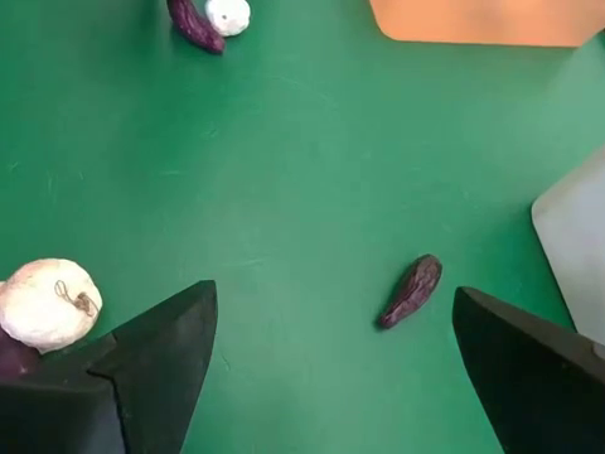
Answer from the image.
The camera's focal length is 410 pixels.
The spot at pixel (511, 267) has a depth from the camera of 0.30 m.
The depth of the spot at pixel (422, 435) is 0.24 m.
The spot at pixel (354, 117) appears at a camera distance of 0.32 m.
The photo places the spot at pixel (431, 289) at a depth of 0.26 m.
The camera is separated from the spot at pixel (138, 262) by 0.24 m.
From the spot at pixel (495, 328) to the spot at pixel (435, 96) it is 0.31 m.
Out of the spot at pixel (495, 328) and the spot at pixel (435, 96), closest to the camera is the spot at pixel (495, 328).
